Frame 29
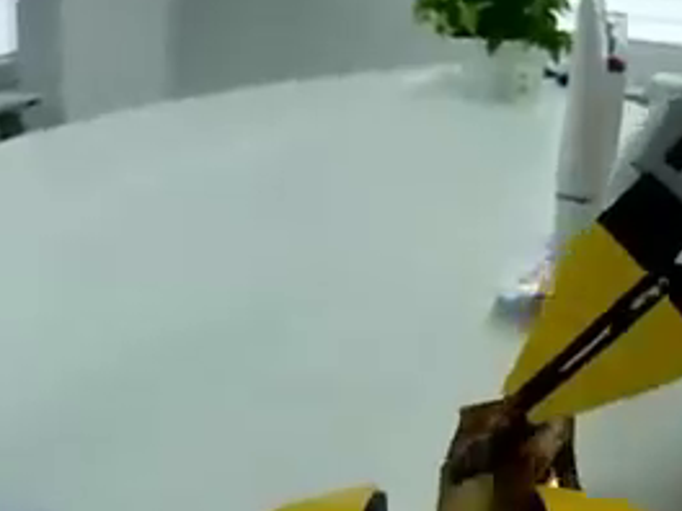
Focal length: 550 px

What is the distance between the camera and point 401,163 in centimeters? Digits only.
56.7

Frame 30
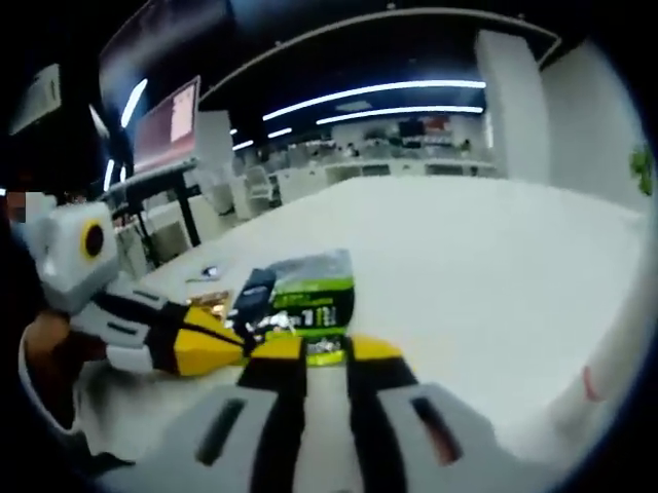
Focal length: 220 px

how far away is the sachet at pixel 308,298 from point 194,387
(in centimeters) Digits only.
12.2

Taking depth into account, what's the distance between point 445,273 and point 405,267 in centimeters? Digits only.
4.3

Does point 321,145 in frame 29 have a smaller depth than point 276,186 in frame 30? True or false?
True

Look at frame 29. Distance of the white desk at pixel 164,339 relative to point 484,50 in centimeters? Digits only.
99.9

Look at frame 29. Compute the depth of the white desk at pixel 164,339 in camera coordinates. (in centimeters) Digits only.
26.8

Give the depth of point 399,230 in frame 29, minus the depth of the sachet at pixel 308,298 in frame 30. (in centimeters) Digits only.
20.6

